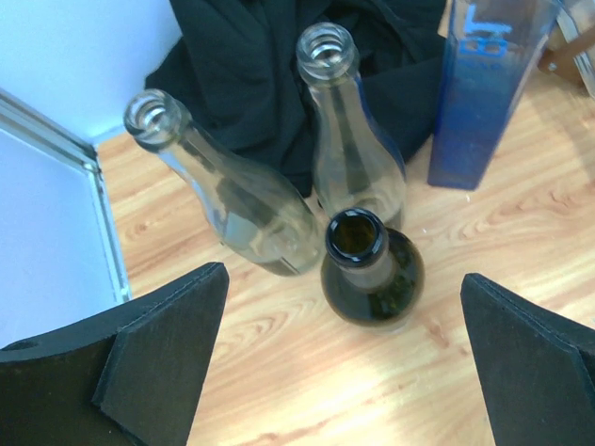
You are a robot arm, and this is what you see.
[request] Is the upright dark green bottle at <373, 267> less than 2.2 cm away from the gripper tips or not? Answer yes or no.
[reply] No.
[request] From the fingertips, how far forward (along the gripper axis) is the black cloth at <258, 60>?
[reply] 30.8 cm.
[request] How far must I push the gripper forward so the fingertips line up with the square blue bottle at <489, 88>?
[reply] 18.3 cm.
